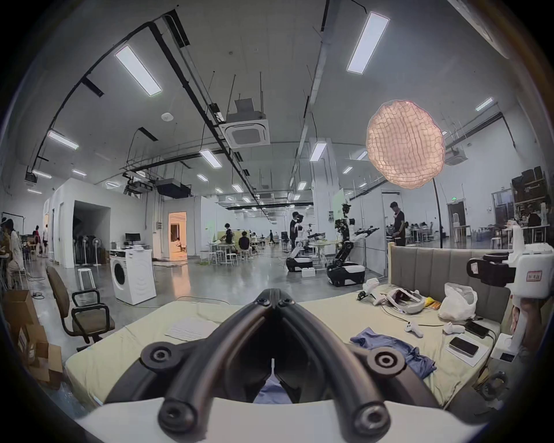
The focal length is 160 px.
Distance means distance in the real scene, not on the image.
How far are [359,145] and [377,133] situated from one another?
7.034 meters

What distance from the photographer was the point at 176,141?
18.282 ft

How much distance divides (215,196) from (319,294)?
7.177m

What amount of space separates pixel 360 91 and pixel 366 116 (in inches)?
54.01

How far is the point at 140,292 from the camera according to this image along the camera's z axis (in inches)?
70.69

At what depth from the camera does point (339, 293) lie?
2.419 m

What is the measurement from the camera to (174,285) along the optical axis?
2.996 metres

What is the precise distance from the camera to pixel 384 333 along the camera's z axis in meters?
0.580

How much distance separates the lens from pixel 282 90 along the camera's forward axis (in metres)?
3.851

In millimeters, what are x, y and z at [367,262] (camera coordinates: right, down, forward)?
(2152, 958, 3461)

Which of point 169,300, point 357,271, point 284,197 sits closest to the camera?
point 169,300

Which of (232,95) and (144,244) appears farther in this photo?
(144,244)

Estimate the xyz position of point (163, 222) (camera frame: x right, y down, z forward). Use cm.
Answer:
(-542.1, -0.3, 660.1)

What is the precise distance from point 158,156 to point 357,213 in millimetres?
8669

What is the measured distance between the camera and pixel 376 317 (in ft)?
2.464

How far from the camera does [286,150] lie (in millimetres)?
7409

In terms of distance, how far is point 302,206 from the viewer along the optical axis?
323.10 inches

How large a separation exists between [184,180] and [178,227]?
7.926ft

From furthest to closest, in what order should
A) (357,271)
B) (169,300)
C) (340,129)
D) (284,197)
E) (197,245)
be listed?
(284,197), (197,245), (340,129), (357,271), (169,300)

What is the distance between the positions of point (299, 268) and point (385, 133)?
363.8cm

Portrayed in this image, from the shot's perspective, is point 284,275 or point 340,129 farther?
point 340,129

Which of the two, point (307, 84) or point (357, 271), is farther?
point (307, 84)

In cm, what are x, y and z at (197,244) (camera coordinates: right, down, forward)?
(-360.0, 98.3, 674.8)
